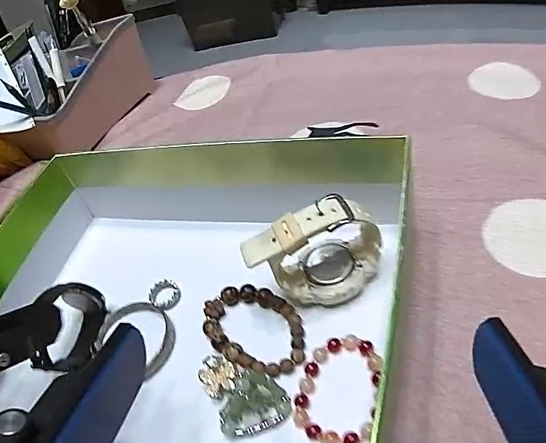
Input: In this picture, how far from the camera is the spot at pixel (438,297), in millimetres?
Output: Approx. 255 mm.
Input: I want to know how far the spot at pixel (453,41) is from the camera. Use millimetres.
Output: Approx. 1375 mm.
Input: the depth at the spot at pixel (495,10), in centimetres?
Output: Approx. 148.7 cm.
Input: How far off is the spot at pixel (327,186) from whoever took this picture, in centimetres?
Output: Approx. 29.0 cm.
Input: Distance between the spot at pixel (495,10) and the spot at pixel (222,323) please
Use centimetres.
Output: Approx. 173.3 cm.
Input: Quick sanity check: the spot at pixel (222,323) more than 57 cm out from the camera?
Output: Nope.
